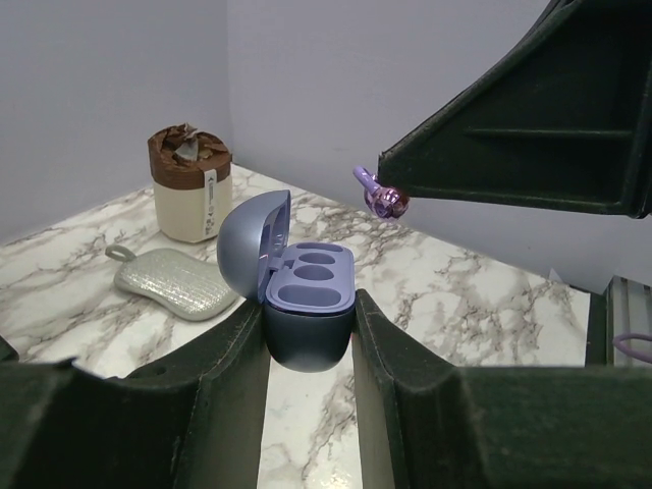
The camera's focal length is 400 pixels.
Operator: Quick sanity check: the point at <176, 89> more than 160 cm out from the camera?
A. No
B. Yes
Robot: A
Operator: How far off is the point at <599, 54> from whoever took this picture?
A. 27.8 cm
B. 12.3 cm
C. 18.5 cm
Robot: B
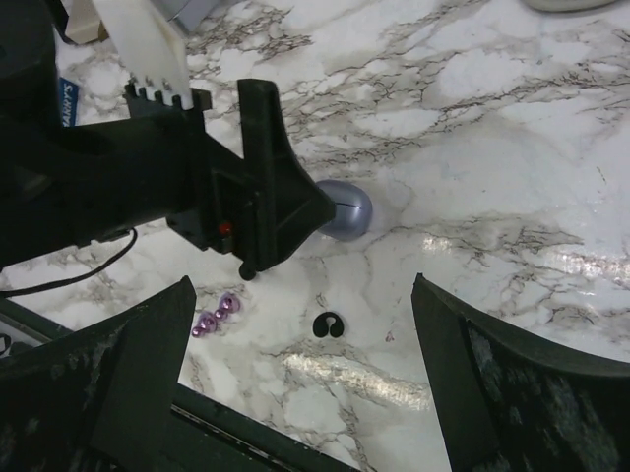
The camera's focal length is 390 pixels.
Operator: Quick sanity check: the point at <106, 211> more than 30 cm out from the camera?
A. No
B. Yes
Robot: A
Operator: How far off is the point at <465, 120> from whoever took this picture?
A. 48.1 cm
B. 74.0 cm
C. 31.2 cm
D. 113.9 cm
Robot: C
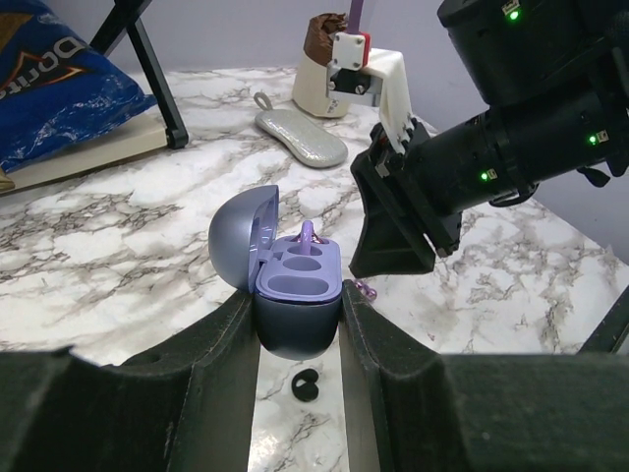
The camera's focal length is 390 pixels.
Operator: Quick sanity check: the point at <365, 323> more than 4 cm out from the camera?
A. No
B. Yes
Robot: B
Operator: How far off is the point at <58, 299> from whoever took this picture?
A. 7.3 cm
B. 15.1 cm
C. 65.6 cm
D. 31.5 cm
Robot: D
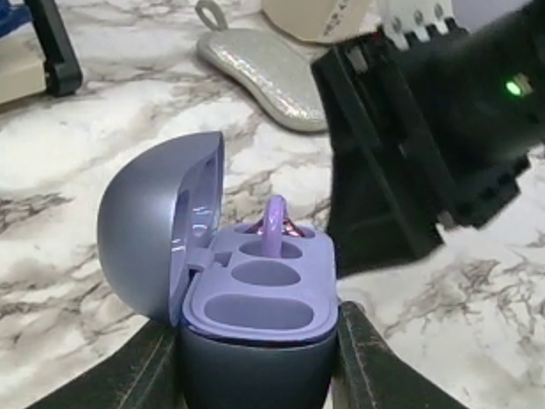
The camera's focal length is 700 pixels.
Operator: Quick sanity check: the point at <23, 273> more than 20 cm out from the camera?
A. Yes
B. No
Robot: A
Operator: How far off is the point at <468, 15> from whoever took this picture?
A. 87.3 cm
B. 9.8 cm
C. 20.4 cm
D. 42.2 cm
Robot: A
